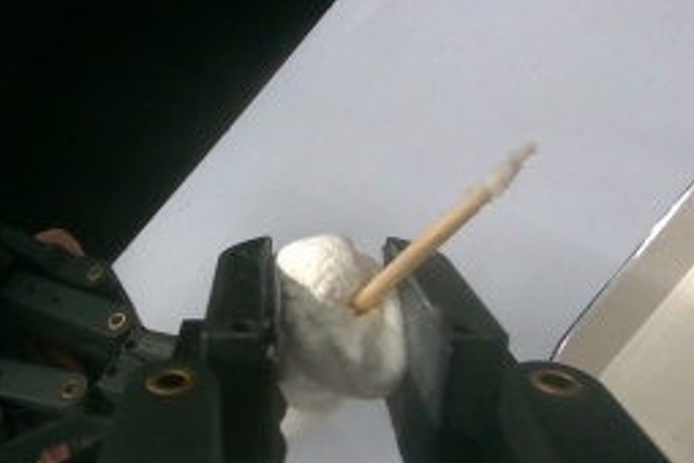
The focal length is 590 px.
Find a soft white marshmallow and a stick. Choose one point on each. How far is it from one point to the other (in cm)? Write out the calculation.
Soft white marshmallow: pixel (338, 347), depth ≈ 9.1 cm
Stick: pixel (382, 290), depth ≈ 9.1 cm
Gap in the image plane ≈ 1.1 cm
Depth gap = 9.1 - 9.1 = 0.0 cm
Distance = √(gap in the image plane² + depth gap²) = √(1.1² + 0.0²) = 1.1 cm
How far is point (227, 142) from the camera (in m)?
0.465
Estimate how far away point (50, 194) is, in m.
1.037
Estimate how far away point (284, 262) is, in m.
0.098
